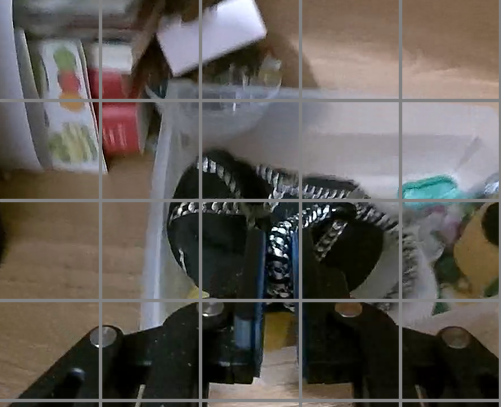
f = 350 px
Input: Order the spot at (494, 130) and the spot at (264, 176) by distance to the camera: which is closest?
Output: spot at (264, 176)
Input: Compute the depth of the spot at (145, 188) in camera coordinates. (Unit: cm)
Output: 24.1
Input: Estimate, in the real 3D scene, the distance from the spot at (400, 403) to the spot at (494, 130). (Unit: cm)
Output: 26.1
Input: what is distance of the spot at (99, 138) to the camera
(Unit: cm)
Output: 22.2
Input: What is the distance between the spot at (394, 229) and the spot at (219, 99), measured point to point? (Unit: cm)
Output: 12.9
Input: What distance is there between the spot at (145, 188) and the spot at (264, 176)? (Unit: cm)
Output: 9.5
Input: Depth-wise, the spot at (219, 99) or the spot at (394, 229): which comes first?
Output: spot at (394, 229)
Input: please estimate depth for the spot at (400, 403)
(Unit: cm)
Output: 5.1
